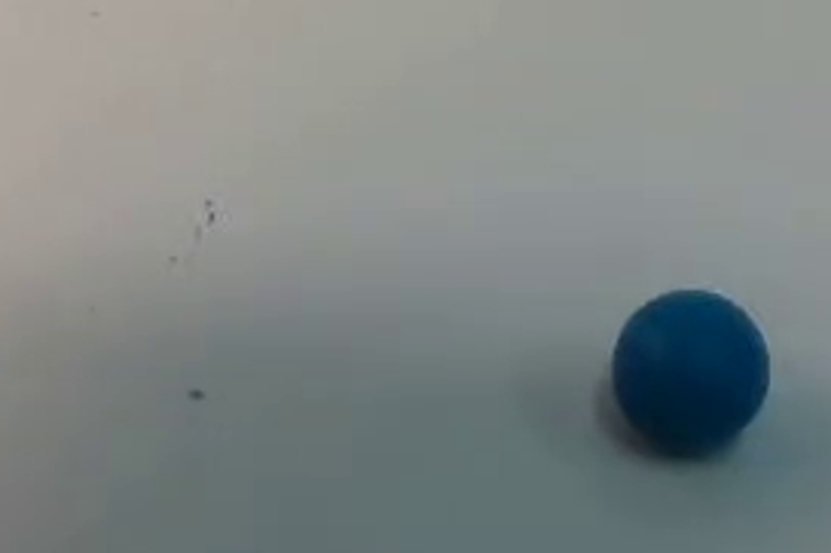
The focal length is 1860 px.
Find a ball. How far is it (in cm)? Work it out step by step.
Position in the image: (688, 377)
Opposite edges: (690, 288), (690, 459)
Apparent size = 459 - 288 = 171 px
Real size ≈ 4.6 cm
Depth = focal length × real size / apparent size = 1860 × 4.6 / 171 = 50.0 cm
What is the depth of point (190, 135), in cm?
57.5
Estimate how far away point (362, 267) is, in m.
0.544
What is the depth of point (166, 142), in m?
0.572
